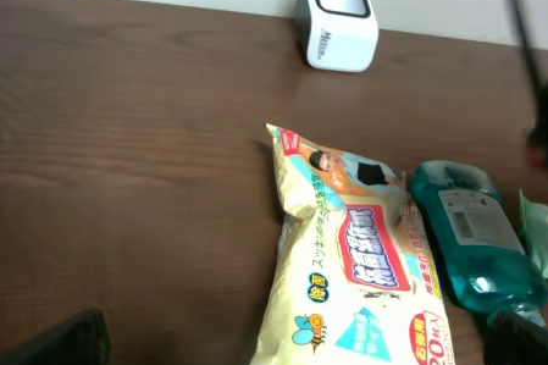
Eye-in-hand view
the yellow wipes pack at pixel [359, 291] left/right of gripper: Right.
the yellow wipes pack at pixel [359, 291] camera distance: 21.8 cm.
